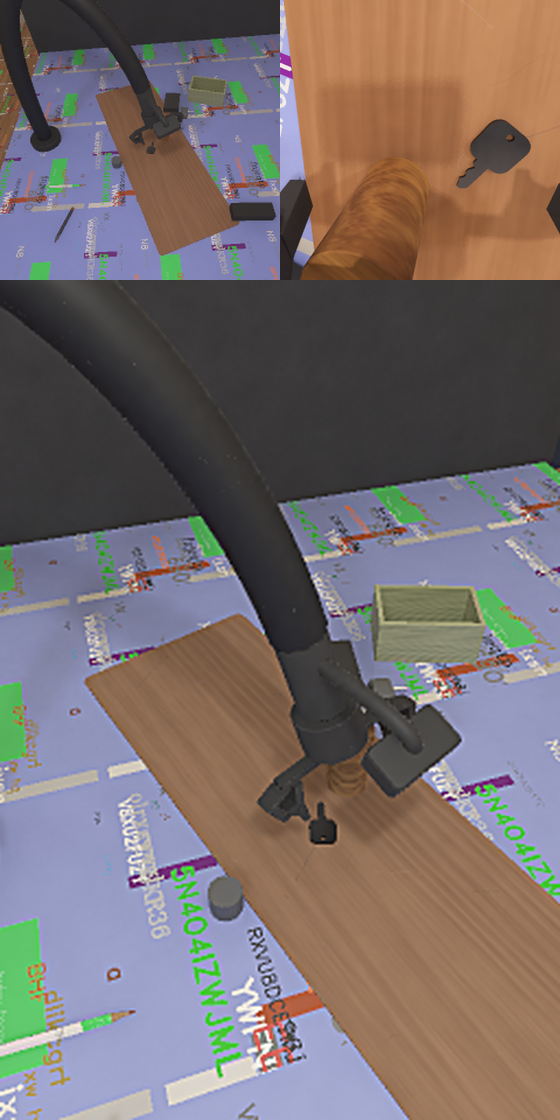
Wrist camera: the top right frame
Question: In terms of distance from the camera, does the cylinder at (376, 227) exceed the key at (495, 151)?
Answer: No.

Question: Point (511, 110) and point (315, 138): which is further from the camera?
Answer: Point (315, 138).

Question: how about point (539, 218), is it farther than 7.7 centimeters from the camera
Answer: Yes.

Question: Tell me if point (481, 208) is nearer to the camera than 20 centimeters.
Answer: Yes.

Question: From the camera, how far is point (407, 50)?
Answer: 13.1 centimeters.

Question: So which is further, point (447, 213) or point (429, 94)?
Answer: Point (447, 213).

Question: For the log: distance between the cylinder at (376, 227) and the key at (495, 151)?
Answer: 7.4 centimeters.

